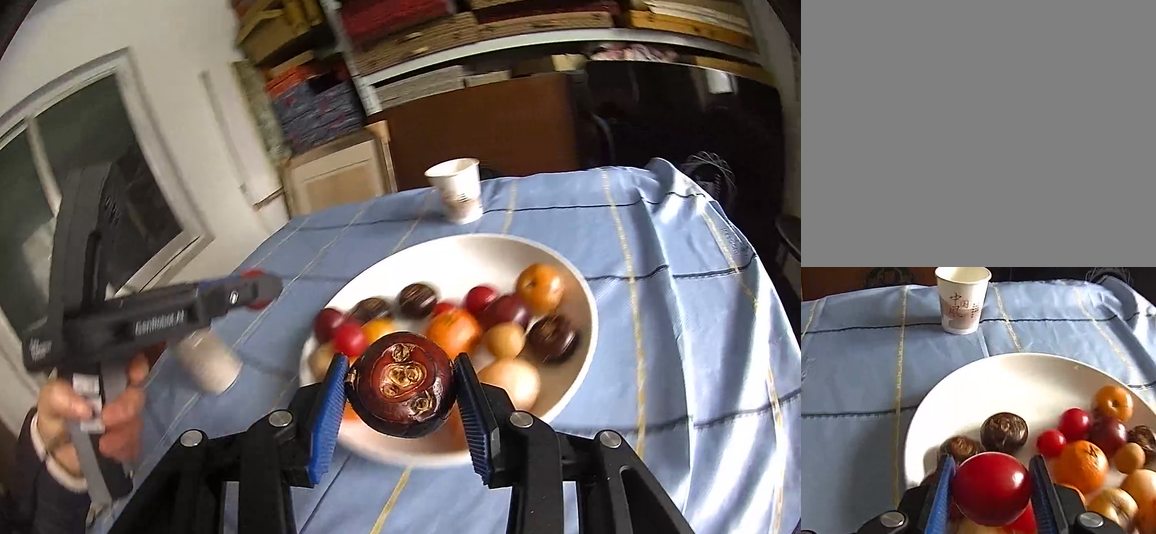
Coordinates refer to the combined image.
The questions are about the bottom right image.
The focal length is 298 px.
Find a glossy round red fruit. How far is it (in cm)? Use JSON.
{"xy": [991, 488], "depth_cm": 10.2}
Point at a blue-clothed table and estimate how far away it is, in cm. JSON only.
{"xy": [802, 386], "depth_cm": 30.4}
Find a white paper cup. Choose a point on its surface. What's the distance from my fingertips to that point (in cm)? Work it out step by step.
Where the fingertips would meet: pixel (990, 468), depth: about 13.1 cm
White paper cup: pixel (962, 297), depth: about 36.3 cm
Ahead = object depth - fingertip depth = 36.3 - 13.1 = 23.2 cm
Right of the fingertips: about -3.5 cm
Down from the fingertips: about -15.3 cm
Straight-line distance = sqrt(ahead^2 + right^2 + down^2) = sqrt(23.2^2 + (-3.5)^2 + (-15.3)^2) = 28.0 cm
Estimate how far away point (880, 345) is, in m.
0.374
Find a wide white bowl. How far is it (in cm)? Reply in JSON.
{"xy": [947, 401], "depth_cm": 27.6}
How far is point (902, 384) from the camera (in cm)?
32.7
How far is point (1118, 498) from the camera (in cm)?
20.0
